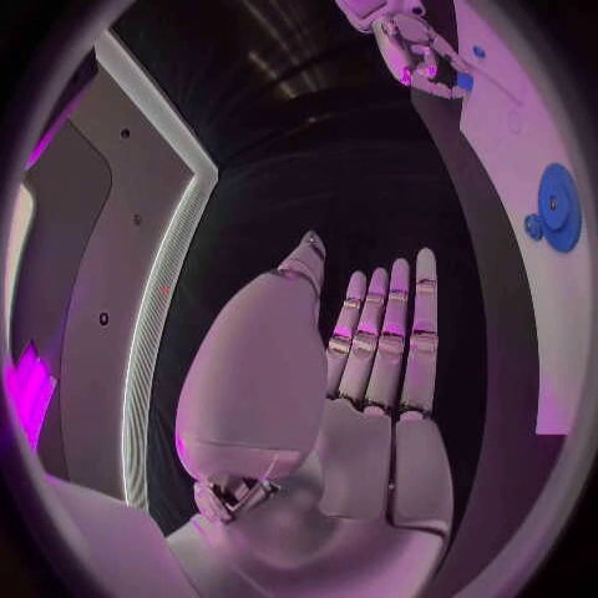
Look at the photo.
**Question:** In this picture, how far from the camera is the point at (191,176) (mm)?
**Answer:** It's about 1374 millimetres away.

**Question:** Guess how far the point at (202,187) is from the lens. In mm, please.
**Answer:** The camera is 1428 millimetres from the point at (202,187).

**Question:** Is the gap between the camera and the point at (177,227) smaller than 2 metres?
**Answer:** Yes

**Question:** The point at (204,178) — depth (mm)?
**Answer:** The point at (204,178) sits about 1440 millimetres away.

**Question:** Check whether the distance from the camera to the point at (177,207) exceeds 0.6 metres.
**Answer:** Yes

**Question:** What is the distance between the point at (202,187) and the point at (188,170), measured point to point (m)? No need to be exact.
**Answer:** Somewhere around 0.24 metres.

